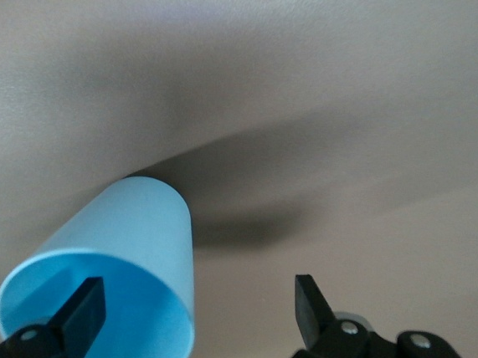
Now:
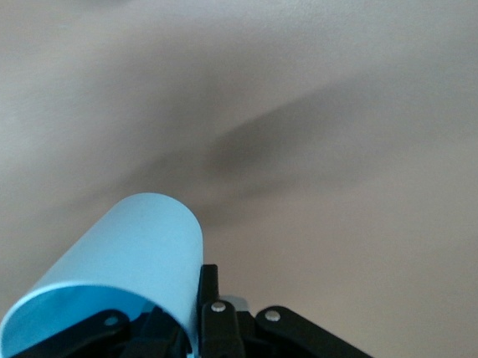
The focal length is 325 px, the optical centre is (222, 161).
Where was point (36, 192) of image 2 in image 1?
out of view
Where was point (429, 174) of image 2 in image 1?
[439, 217]
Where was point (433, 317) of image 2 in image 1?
out of view
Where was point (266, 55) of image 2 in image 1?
[253, 65]
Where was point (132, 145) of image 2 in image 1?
[79, 168]
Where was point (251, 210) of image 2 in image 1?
[226, 251]
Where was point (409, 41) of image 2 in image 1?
[431, 59]
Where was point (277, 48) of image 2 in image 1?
[267, 58]
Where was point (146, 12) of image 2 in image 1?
[99, 0]
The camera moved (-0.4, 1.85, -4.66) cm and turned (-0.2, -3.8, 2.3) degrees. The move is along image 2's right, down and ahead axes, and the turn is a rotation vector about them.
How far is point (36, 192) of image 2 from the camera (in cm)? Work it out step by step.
Same point in image 1: out of view, so can't triangulate
Estimated depth ≈ 26.2 cm
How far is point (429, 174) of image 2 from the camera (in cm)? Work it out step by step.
Same point in image 1: (439, 217)
Lens distortion: small
With the camera's turn undone = (439, 217) rotated by (0.2, 3.8, -2.3) degrees = (474, 209)
Shift in x = 474 − 429 = 45 px
Pixels from centre = 474 − 222 = 252 px
Depth = (focal length × move right − pixels from centre × move ahead) / shift = (325 × (-0.4) − 252 × (-4.66)) / 45 = (-130 − (-1174.32)) / 45 = 1044.32 / 45 = 23.2 cm
